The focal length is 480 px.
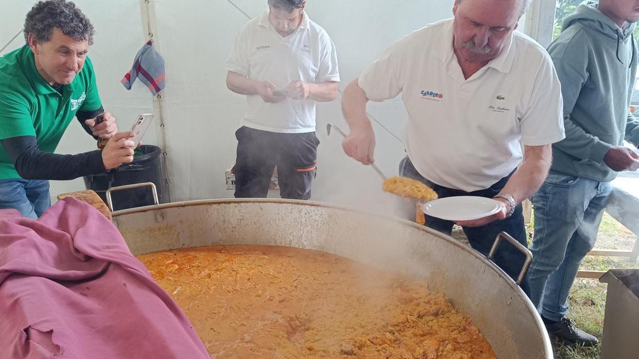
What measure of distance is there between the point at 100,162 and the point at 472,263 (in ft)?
5.06

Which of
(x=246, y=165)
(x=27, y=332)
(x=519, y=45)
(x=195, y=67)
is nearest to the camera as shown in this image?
(x=27, y=332)

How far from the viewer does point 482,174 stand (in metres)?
2.04

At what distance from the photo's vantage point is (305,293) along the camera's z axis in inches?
74.5

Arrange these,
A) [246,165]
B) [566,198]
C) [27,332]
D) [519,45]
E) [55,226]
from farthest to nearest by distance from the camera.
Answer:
[246,165] > [566,198] > [519,45] > [55,226] > [27,332]

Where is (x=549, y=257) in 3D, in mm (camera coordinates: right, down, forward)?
(1241, 420, 2527)

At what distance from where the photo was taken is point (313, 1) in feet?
13.0

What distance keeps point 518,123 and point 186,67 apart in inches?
125

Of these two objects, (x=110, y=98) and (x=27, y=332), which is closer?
(x=27, y=332)

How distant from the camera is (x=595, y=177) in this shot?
2.40 metres

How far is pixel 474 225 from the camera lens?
177 cm

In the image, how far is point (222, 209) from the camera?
2.34m

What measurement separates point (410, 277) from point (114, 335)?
121 centimetres

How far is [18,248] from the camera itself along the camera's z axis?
50.5 inches

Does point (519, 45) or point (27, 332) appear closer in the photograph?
point (27, 332)

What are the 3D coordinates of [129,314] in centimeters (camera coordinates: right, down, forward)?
(-46, 32, 115)

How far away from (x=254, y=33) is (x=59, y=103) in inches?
56.4

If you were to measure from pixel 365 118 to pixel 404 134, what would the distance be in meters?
0.24

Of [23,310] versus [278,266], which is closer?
[23,310]

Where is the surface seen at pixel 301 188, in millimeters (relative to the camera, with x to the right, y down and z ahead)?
(-135, 73, 3596)

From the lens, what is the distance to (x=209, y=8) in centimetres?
412

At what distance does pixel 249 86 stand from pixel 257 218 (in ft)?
4.19

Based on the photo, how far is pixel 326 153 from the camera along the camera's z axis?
4.32 metres
